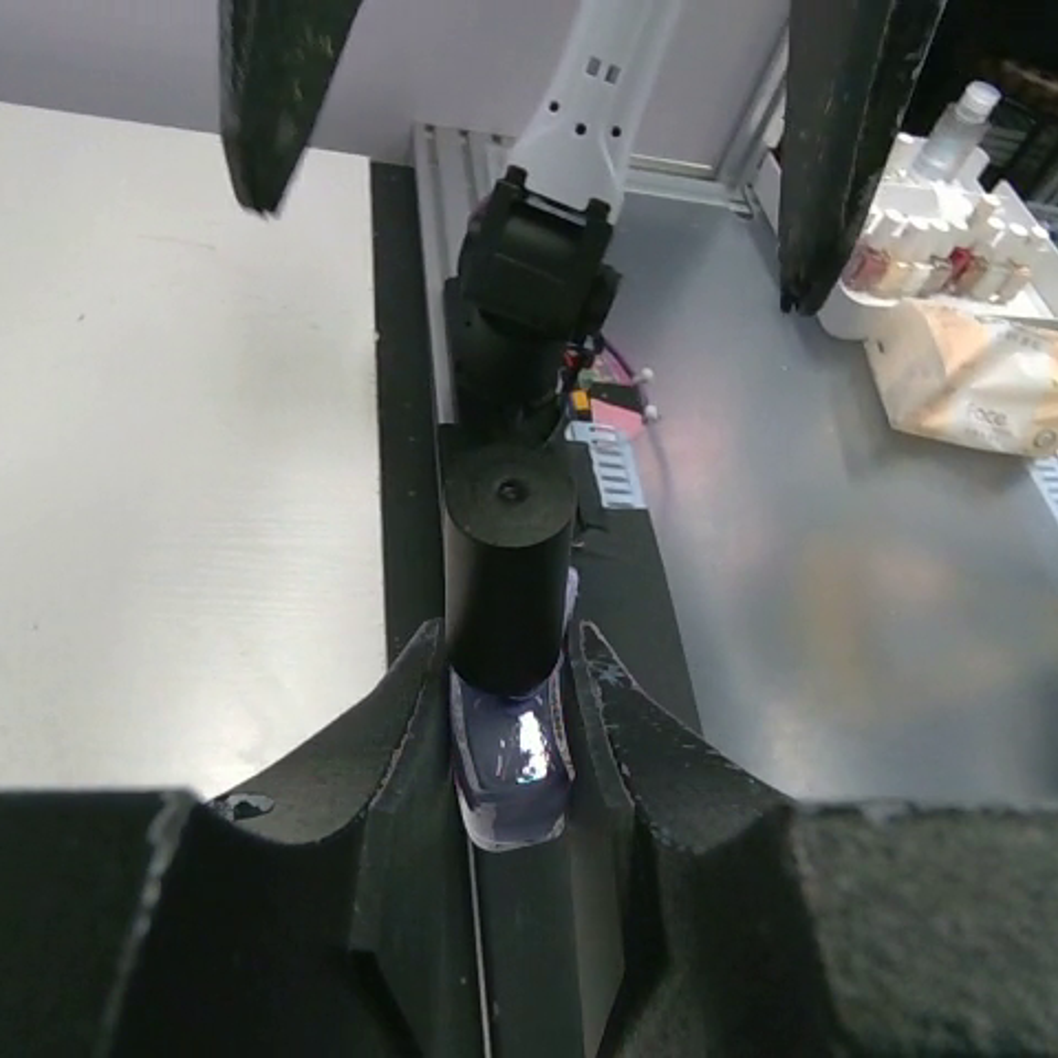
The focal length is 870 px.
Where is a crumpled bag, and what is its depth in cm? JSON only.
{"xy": [975, 375], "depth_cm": 62.7}
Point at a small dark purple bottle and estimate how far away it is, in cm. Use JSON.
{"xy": [512, 768], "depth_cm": 11.9}
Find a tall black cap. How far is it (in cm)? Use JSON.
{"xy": [510, 565], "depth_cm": 9.7}
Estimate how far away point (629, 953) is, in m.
0.069
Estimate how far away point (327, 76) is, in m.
0.114
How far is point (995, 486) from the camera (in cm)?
64.9
